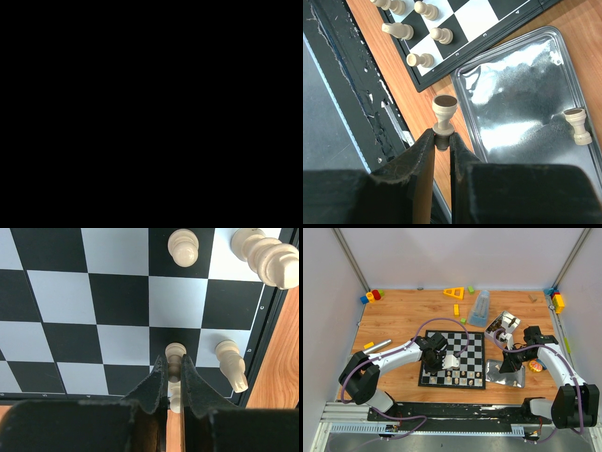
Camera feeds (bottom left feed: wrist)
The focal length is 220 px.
> How far must I push the gripper forward so the fingertips line up with the board at pixel x=111, y=290, in mm? No need to be exact.
About 24 mm
> how much distance between gripper fingers and the cream pawn at pixel x=176, y=350
Answer in mm. No need to be exact.
About 6 mm
> How far apart are the jaw tips and the knight at pixel x=230, y=364, in mm? No need to be exact.
About 37 mm
> right of the claw: the bishop at pixel x=268, y=256?
Yes
